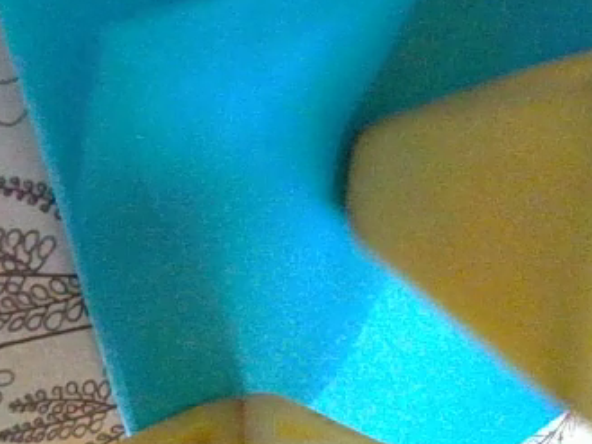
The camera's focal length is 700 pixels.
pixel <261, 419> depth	3 inches.
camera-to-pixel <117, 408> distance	3 inches.
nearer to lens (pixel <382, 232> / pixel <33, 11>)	Pixel <33, 11>.
